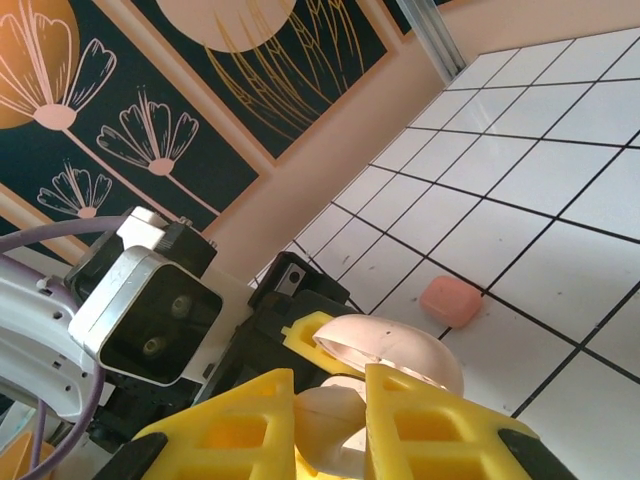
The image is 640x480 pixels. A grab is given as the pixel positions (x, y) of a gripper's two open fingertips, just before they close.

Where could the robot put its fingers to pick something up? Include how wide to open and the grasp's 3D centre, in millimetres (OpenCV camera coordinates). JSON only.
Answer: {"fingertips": [[432, 330], [473, 279]], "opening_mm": 65, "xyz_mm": [131, 60, 388]}

